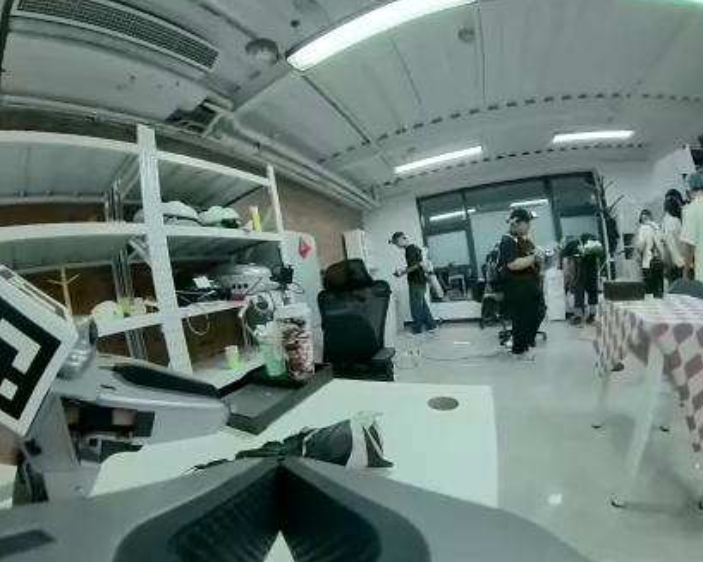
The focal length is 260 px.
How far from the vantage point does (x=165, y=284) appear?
100.3 centimetres

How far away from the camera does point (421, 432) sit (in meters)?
0.375

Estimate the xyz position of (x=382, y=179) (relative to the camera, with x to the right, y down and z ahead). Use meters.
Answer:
(0.610, -1.894, 4.960)

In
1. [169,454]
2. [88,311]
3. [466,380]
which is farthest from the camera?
[466,380]

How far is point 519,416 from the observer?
1.577 m

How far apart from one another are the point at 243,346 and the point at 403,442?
202.6 centimetres

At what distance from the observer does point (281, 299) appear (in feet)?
5.544

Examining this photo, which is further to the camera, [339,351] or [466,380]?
[466,380]

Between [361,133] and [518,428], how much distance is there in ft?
11.352

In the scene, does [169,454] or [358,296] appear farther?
[358,296]

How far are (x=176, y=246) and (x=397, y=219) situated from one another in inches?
179.45

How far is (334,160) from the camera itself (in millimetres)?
3732

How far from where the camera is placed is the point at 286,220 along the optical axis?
10.239 feet

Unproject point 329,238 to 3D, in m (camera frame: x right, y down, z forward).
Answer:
(-0.330, -0.664, 4.047)

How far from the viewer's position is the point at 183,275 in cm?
126.3

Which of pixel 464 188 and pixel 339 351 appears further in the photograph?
pixel 464 188

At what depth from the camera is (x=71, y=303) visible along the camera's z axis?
3.087 ft

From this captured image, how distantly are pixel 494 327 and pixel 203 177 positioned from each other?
4.502 meters

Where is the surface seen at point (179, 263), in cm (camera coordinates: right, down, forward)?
(-125.4, -17.4, 167.2)

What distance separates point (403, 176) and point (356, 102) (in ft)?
8.200

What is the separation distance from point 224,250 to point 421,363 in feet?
7.959

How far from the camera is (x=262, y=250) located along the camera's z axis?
6.578ft

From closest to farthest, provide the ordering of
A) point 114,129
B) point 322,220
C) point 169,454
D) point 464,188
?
point 169,454 → point 114,129 → point 322,220 → point 464,188
